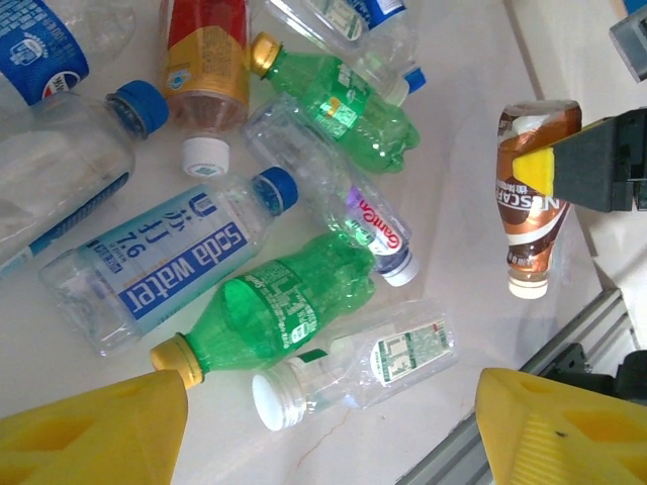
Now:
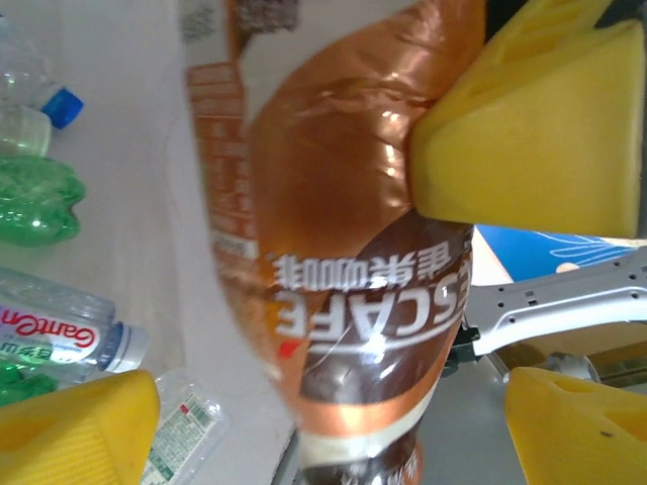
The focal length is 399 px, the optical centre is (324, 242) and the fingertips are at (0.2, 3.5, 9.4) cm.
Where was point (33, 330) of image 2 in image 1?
[371, 220]
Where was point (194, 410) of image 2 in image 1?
[440, 333]
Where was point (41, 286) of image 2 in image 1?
[379, 195]
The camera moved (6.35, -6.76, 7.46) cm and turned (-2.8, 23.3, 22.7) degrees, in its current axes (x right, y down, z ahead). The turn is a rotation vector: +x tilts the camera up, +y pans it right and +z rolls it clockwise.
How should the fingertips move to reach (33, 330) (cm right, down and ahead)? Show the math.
Same point in image 1: (371, 220)
Lens distortion: small
Without the rotation = (371, 220) rotated by (2.8, -23.3, -22.7) degrees = (192, 215)
Parallax in x = 192 - 33 = 159 px
Pixels from centre = 192 - 324 = -132 px
Depth = (focal length * move right - pixels from centre * move ahead) / parallax = (399 * 6.35 - (-132) * 7.46) / 159 = (2533.65 - (-984.72)) / 159 = 3518.37 / 159 = 22.1 cm
Right of the camera: about -16.3 cm
Down from the camera: about 5.0 cm
Offset = (right, down, depth) - fingertips = (-16.3, 5.0, 22.1) - (0.2, 3.5, 9.4) = (-16.5, 1.5, 12.7) cm
Between the fingers? no
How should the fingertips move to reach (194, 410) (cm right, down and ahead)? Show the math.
Same point in image 1: (440, 333)
Lens distortion: small
Without the rotation = (440, 333) rotated by (2.8, -23.3, -22.7) degrees = (299, 291)
Parallax in y = 291 - 410 = -119 px
Pixels from centre = 291 - 242 = 49 px
Depth = (focal length * move down - pixels from centre * move ahead) / parallax = (399 * (-6.76) - 49 * 7.46) / (-119) = (-2697.24 - 365.54) / (-119) = -3062.78 / (-119) = 25.7 cm
Right of the camera: about -8.5 cm
Down from the camera: about 11.0 cm
Offset = (right, down, depth) - fingertips = (-8.5, 11.0, 25.7) - (0.2, 3.5, 9.4) = (-8.7, 7.5, 16.3) cm
Between the fingers? no
